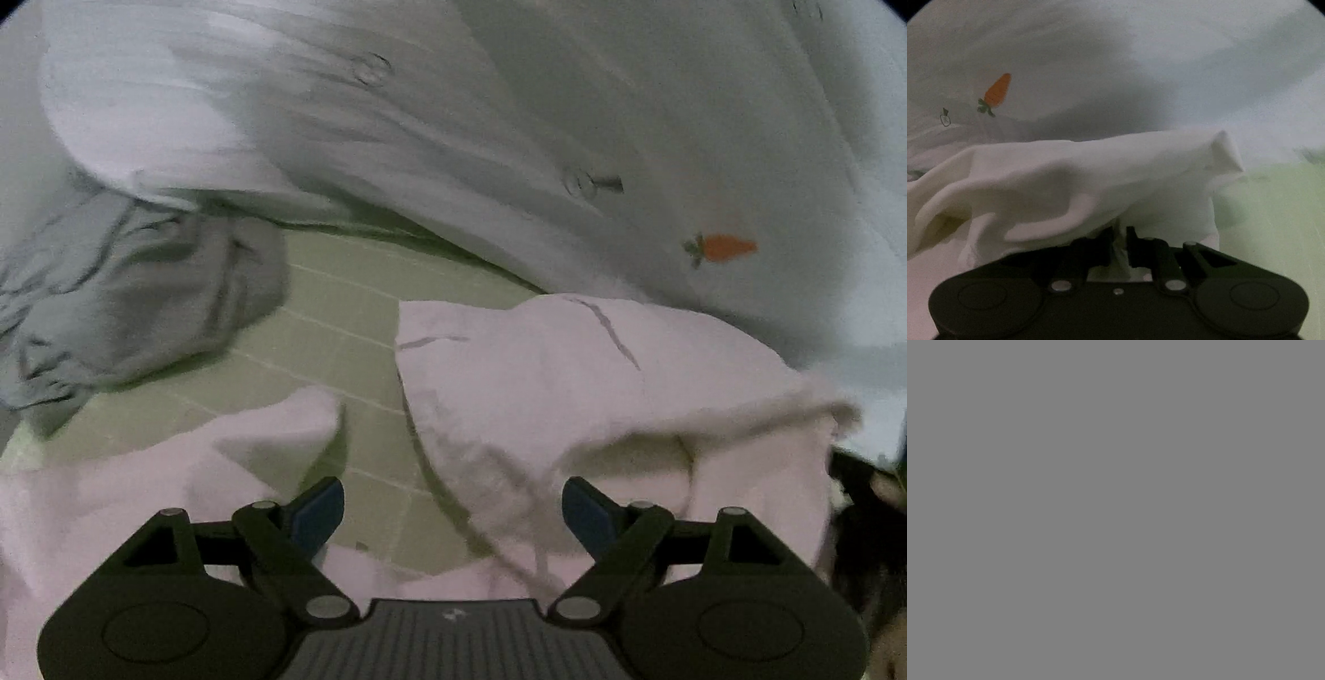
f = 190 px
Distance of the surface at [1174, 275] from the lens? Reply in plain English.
The camera is 61 mm from the surface at [1174, 275].
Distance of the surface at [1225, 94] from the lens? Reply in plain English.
The camera is 195 mm from the surface at [1225, 94].
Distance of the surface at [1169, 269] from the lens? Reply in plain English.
The camera is 65 mm from the surface at [1169, 269].
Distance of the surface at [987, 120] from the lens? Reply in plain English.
The camera is 199 mm from the surface at [987, 120].
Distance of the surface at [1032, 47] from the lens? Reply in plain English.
The camera is 144 mm from the surface at [1032, 47].
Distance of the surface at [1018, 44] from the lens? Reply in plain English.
The camera is 137 mm from the surface at [1018, 44].
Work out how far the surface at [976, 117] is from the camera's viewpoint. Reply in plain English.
Maybe 195 mm.
